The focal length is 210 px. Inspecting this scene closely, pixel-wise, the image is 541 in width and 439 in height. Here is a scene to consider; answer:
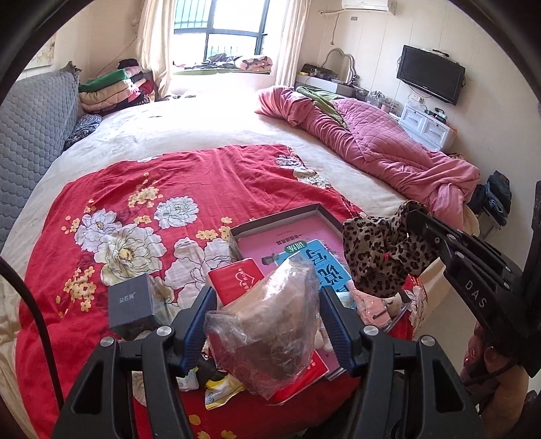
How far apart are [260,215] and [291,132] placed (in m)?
0.643

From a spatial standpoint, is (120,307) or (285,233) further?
(285,233)

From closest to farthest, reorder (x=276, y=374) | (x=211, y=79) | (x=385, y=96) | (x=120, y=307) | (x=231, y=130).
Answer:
(x=276, y=374), (x=120, y=307), (x=231, y=130), (x=385, y=96), (x=211, y=79)

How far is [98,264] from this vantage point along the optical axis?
0.306 metres

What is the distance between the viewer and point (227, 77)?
85.28 inches

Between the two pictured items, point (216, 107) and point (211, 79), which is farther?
point (211, 79)

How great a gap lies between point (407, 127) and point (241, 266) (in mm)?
2189

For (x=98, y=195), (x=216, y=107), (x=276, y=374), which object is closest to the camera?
(x=276, y=374)

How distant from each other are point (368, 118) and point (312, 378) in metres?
1.108

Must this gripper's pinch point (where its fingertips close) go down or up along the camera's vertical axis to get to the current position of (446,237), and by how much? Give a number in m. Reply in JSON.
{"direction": "up", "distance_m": 0.034}

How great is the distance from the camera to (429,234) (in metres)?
0.132

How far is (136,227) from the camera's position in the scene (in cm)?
38.3

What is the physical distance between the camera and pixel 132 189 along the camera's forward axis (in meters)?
0.463

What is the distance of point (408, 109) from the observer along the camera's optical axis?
1420 mm

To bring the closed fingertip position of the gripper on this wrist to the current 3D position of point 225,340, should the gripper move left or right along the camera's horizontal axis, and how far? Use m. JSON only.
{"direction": "left", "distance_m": 0.019}

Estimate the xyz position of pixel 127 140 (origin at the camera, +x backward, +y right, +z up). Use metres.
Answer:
(-0.698, -0.632, 0.430)

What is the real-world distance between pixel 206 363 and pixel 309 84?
10.706 ft

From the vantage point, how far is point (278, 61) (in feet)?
7.049

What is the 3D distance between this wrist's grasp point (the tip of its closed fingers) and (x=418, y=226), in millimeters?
138

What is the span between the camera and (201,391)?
0.206 m

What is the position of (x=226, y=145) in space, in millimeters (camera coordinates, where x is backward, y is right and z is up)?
(-702, -156, 335)

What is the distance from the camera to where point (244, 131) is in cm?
82.1

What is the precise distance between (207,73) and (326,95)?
1.952 m

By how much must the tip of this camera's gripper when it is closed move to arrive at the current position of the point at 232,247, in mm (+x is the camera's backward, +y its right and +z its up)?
(-252, -67, 14)

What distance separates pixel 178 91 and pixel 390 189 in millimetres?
2640

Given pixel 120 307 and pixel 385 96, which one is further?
pixel 385 96

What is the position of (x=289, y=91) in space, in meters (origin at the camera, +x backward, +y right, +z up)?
(-0.939, 0.118, 0.798)
